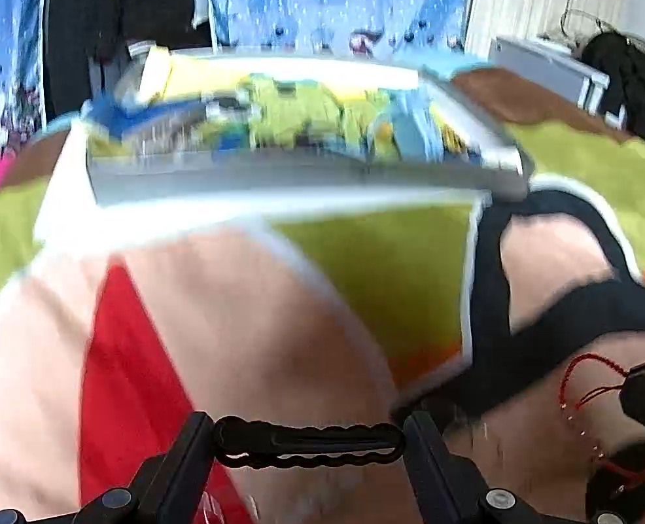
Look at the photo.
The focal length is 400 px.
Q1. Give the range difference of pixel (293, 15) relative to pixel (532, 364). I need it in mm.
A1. Approx. 590 millimeters.

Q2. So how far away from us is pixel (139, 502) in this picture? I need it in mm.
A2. Approx. 68 millimeters.

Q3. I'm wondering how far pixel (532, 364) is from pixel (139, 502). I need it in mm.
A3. Approx. 262 millimeters.

